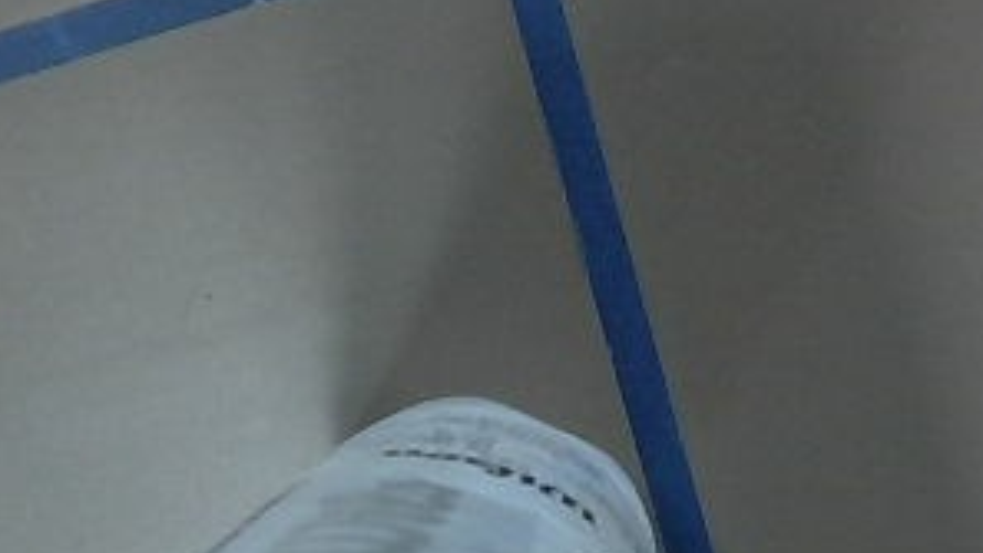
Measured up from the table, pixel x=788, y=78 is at 0.000 m.
